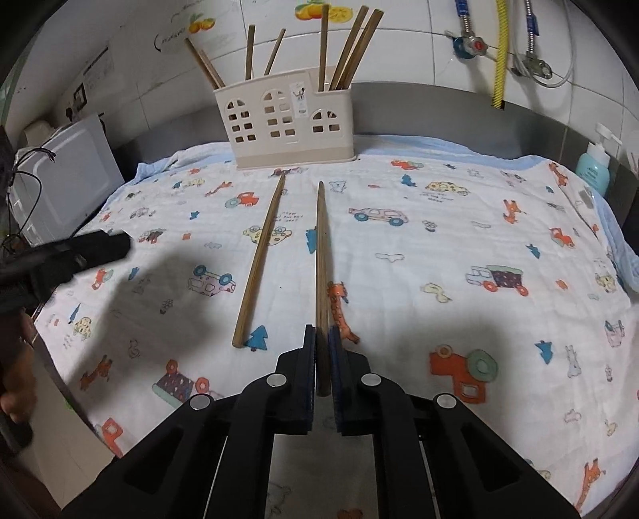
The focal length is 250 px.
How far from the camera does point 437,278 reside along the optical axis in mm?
163

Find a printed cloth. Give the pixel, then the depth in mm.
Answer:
(439,248), 183 mm

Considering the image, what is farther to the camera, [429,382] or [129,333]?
[129,333]

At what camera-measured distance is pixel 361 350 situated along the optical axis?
135 mm

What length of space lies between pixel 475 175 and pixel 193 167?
0.500 meters

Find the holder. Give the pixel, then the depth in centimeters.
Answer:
[288, 124], 29.0 centimeters

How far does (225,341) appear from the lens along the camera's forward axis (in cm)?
15.0

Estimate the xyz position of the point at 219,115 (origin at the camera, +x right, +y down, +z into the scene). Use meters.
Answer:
(-0.198, -0.313, 0.390)

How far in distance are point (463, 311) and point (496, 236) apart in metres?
0.103

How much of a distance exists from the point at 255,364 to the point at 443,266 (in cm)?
14.8

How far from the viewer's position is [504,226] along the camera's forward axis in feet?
0.629

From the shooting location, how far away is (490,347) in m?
0.119

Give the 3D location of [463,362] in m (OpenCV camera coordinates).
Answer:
(0.083, 0.052, 0.117)

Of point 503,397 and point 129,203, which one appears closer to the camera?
point 503,397

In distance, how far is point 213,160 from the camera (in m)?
0.418

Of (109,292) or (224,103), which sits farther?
(224,103)

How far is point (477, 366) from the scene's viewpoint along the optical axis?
113 mm

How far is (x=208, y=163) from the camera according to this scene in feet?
1.358

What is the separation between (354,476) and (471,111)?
0.497 meters
